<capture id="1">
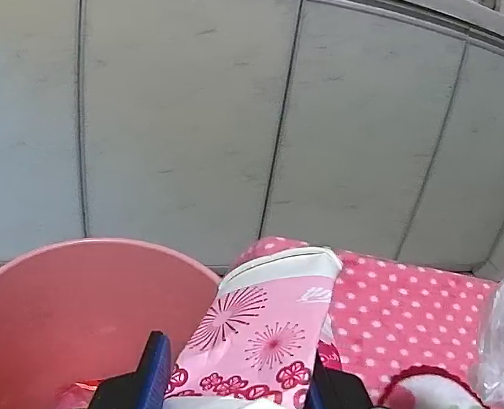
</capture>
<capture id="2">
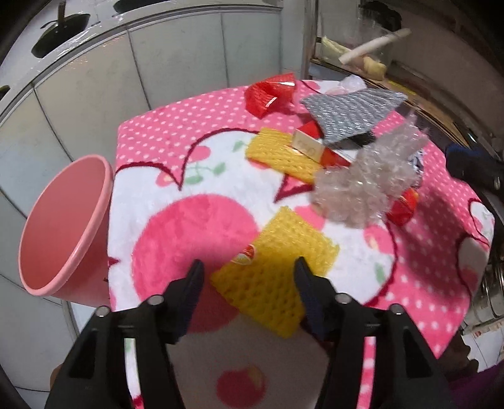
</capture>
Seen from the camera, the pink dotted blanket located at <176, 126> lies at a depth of 23.7 cm.
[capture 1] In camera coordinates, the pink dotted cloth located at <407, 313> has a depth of 34.4 cm.
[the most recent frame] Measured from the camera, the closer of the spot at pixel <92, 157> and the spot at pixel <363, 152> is the spot at pixel <363, 152>.
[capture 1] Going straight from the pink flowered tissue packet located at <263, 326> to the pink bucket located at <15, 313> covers 29.3 cm.
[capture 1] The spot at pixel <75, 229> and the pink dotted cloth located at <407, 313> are 74.8 cm apart.
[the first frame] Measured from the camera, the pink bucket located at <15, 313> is 31.5 cm away.
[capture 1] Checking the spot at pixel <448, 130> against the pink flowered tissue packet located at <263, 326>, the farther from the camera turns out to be the spot at pixel <448, 130>.
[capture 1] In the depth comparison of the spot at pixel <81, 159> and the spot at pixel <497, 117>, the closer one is the spot at pixel <81, 159>.
